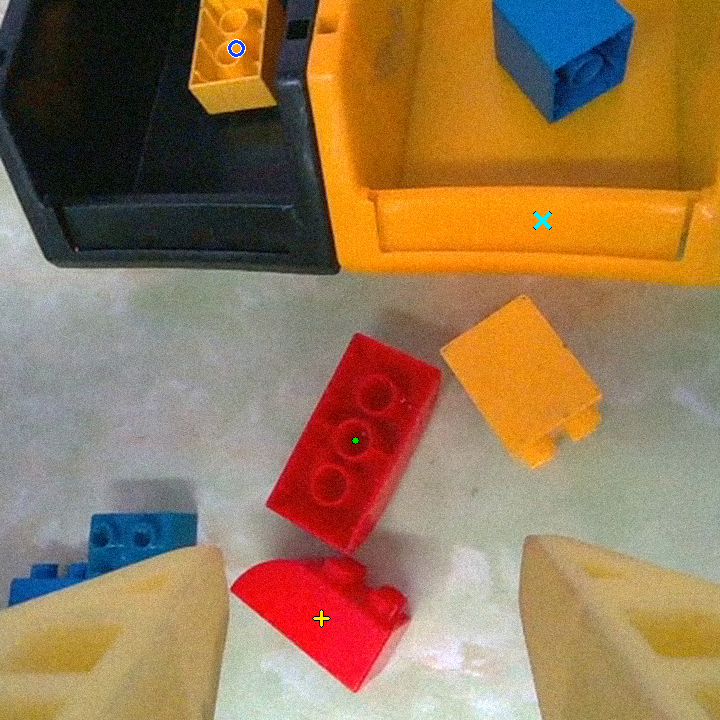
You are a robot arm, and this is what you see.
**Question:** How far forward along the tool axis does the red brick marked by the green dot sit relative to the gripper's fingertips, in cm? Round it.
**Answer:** 11 cm.

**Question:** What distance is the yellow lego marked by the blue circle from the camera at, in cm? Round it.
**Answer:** 27 cm.

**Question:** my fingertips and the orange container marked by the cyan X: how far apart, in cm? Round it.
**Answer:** 13 cm.

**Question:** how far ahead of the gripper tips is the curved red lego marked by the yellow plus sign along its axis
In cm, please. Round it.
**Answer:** 7 cm.

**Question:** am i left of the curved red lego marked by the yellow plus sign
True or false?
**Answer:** False.

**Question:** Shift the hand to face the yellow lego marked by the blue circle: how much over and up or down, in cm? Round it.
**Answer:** Left by 5 cm and up by 6 cm.

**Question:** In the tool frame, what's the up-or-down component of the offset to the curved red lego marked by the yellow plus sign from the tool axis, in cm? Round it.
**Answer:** Down by 9 cm.

